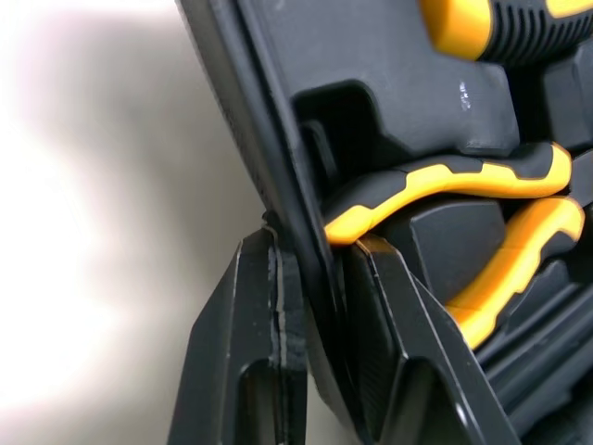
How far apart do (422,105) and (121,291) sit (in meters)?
0.099

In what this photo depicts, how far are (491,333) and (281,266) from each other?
66 mm

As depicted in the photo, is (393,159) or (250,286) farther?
(393,159)

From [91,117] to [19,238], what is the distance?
46 millimetres

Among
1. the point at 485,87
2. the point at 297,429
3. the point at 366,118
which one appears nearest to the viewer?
the point at 297,429

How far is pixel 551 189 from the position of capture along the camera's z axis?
0.115 m

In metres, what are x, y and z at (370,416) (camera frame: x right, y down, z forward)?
(0.014, 0.037, 0.070)

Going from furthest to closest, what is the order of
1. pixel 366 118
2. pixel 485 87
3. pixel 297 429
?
pixel 485 87 → pixel 366 118 → pixel 297 429

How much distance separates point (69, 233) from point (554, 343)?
151 millimetres

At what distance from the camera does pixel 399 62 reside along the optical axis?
0.289 feet

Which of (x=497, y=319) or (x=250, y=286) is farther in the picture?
(x=497, y=319)

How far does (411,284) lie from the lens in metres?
0.067

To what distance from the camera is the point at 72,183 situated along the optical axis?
0.115 m

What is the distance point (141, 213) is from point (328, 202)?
0.066 meters

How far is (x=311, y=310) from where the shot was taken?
0.074 metres

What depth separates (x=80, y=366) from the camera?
9.8 centimetres

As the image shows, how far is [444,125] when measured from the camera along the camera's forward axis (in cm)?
9.6

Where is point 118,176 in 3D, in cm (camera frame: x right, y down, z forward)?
(-5.9, -1.5, 11.9)

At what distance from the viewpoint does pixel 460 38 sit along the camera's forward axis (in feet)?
0.318

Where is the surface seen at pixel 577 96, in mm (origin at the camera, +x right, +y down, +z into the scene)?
(97, -44, 125)

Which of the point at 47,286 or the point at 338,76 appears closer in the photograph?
the point at 338,76

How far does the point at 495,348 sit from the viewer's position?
10.1 centimetres

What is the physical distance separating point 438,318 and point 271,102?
48 millimetres
